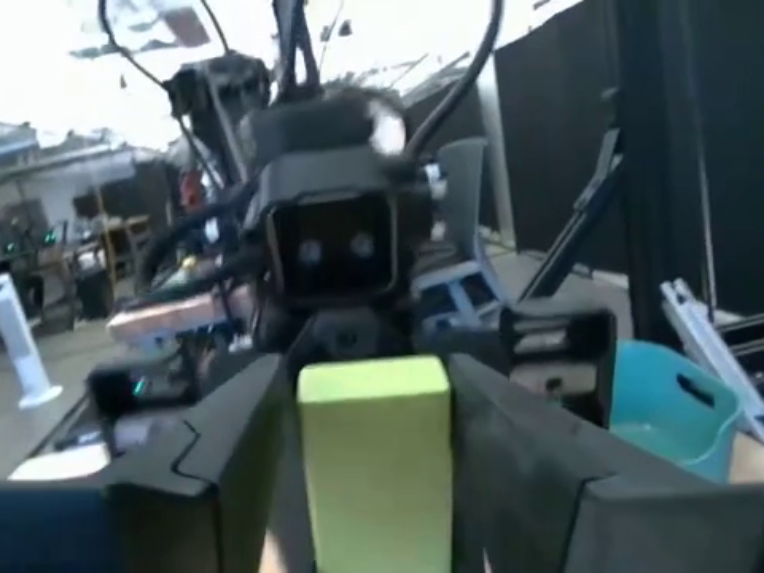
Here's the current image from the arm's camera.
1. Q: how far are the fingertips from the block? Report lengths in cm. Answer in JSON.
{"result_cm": 1.6}
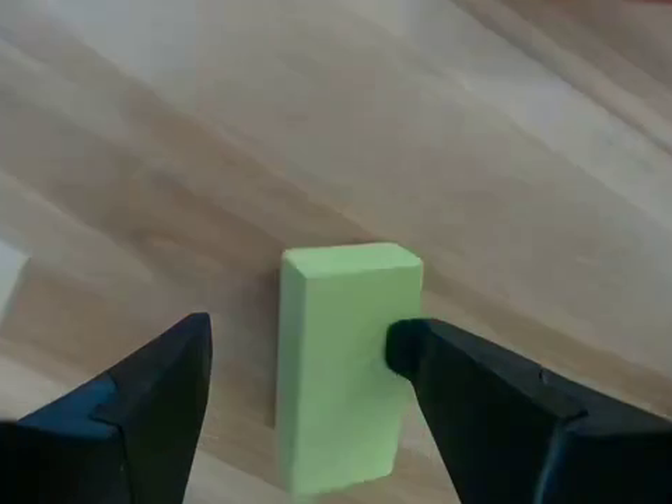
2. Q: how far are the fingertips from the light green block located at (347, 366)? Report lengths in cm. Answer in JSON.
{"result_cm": 1.1}
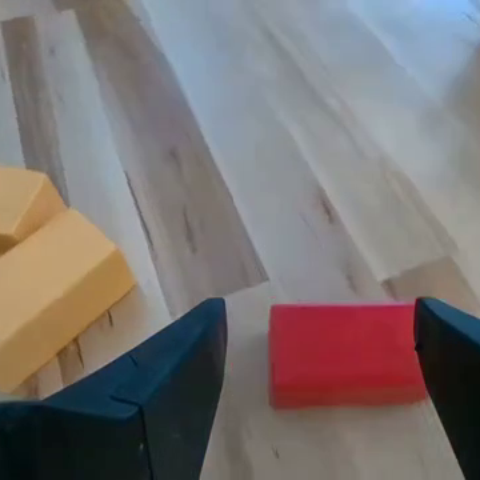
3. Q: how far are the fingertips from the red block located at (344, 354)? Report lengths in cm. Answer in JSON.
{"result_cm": 4.0}
